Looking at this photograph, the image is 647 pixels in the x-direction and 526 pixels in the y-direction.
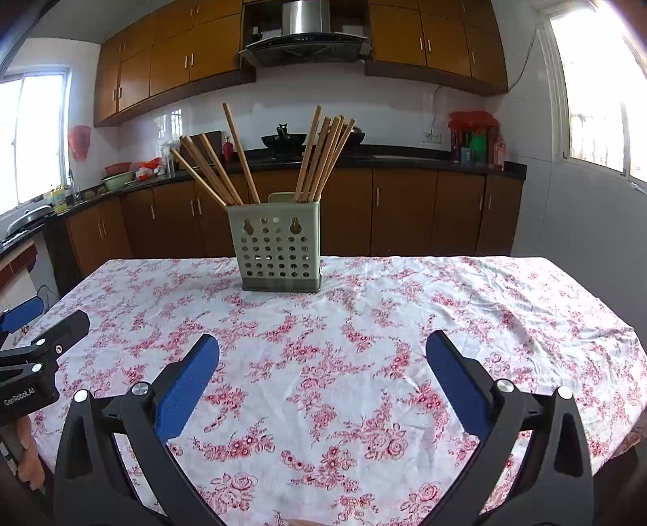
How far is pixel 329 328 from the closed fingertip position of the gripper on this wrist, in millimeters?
185

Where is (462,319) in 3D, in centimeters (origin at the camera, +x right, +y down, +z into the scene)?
(19.8, 8.0, 30.9)

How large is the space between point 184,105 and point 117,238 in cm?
128.9

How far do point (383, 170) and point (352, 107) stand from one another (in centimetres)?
75.5

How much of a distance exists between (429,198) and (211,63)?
1777 mm

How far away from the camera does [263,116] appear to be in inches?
67.58

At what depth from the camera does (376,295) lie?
377 millimetres

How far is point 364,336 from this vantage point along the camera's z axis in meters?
0.293

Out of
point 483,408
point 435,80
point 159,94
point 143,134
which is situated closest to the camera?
point 483,408

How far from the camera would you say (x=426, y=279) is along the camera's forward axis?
415 millimetres

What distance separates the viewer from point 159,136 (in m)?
1.757

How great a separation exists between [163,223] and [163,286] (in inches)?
57.28

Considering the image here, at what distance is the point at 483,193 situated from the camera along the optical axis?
1.372 meters

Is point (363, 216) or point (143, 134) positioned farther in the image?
point (143, 134)

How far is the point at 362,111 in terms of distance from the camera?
168.6 centimetres

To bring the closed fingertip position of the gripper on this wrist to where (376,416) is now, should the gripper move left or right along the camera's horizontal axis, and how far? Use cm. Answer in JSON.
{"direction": "right", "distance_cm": 4.7}

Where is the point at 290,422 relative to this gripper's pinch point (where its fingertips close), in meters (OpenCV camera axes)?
(-0.030, 0.105, 0.060)

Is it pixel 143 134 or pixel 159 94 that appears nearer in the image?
pixel 159 94

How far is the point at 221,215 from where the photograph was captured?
4.912ft

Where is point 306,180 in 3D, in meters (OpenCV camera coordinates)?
(-0.021, -0.101, 0.296)

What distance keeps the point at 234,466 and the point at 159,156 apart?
2533 mm

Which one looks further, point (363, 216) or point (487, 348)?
point (363, 216)

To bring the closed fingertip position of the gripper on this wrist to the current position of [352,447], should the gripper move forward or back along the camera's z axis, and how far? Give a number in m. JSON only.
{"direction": "forward", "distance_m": 0.035}

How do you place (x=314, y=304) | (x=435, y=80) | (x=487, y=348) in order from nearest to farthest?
(x=487, y=348), (x=314, y=304), (x=435, y=80)

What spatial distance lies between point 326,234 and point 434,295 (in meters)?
1.207

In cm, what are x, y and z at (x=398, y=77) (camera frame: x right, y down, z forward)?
(59.0, -146.3, 150.1)

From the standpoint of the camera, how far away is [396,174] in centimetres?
137.0
